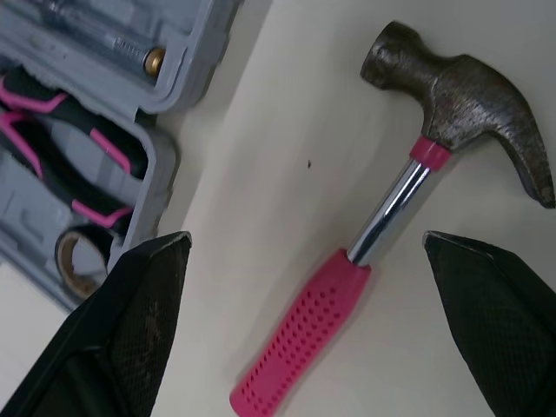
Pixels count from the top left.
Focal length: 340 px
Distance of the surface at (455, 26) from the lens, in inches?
4.1 in
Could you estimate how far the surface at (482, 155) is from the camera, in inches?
4.3 in
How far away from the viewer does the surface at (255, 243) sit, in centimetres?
15.2 cm
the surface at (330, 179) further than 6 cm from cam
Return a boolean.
True
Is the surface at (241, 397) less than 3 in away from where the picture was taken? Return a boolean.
False
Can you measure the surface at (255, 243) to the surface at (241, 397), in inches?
3.3 in
